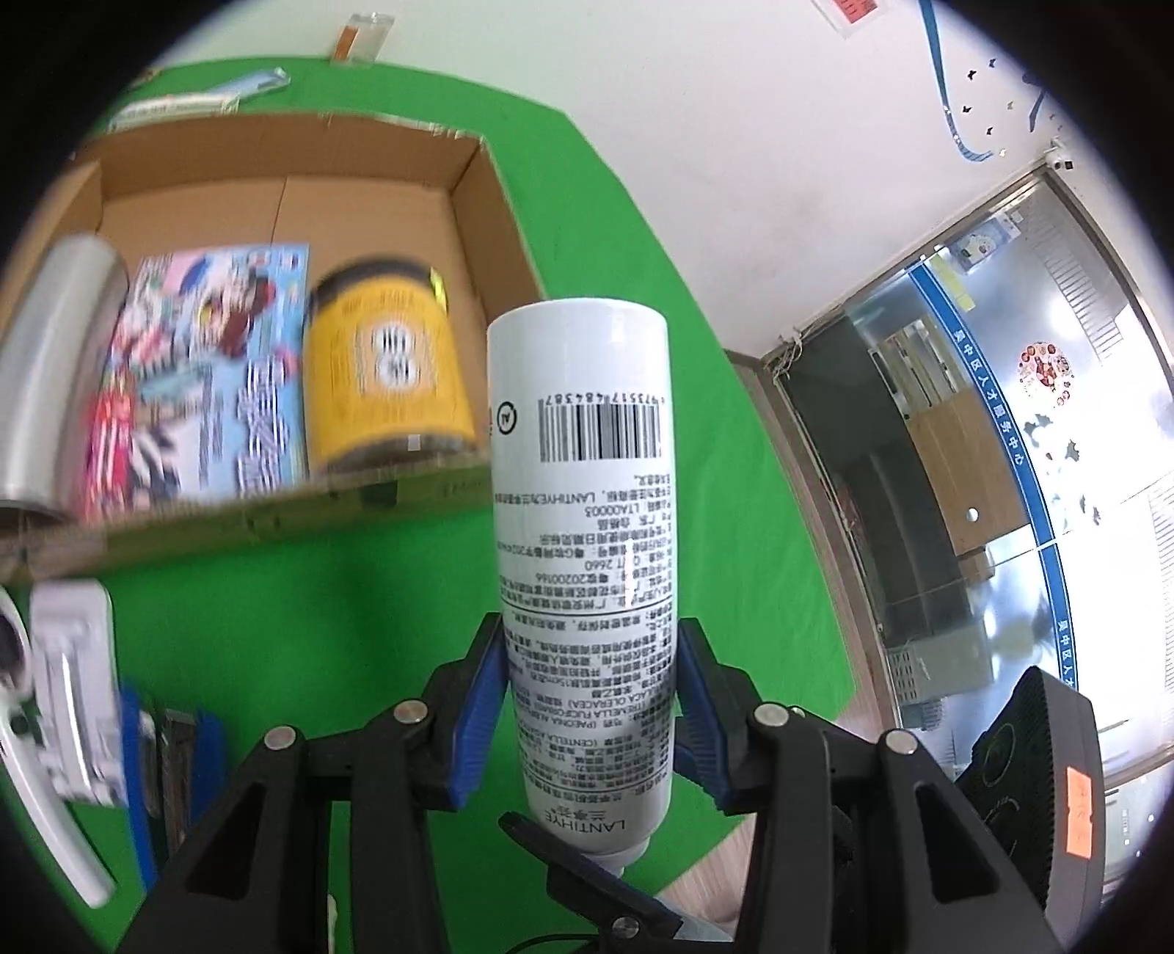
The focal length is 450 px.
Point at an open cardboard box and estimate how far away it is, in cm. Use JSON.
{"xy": [470, 183], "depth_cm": 31.8}
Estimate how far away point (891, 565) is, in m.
1.748
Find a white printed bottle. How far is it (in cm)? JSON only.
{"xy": [584, 528], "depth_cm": 8.8}
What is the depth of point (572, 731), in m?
0.092
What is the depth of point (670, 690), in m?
0.103
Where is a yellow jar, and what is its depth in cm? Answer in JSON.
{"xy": [382, 374], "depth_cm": 15.7}
